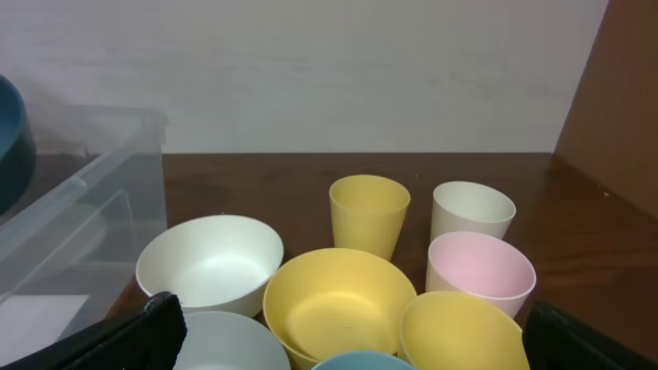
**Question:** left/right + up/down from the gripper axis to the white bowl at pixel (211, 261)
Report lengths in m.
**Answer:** left by 0.139 m, down by 0.137 m

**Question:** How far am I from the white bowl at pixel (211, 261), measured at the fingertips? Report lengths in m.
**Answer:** 0.297 m

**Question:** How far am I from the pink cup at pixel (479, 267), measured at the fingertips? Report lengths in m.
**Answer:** 0.242 m

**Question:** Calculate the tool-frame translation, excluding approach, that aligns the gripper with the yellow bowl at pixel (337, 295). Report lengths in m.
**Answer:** left by 0.011 m, down by 0.152 m

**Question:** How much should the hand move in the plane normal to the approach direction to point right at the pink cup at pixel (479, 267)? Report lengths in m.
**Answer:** right by 0.112 m, down by 0.112 m

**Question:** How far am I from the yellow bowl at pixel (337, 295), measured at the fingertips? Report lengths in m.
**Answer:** 0.246 m

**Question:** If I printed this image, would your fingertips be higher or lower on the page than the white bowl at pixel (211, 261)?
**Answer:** lower

